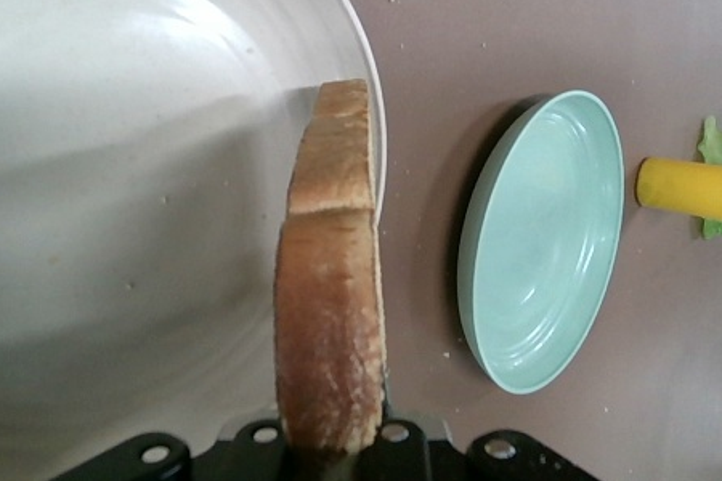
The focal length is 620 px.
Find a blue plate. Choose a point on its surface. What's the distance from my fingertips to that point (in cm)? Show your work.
Where the fingertips would meet: pixel (342, 385), depth ≈ 16.4 cm
Blue plate: pixel (541, 231), depth ≈ 42.9 cm
Forward = object depth - fingertip depth = 42.9 - 16.4 = 26.5 cm
Right of the fingertips ≈ 12.1 cm
Down from the fingertips ≈ -0.6 cm
Distance = sqrt(forward^2 + right^2 + down^2) = sqrt(26.5^2 + 12.1^2 + (-0.6)^2) = 29.1 cm
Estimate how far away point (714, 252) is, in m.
0.84
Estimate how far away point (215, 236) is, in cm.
23.0
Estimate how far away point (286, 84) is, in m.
0.24
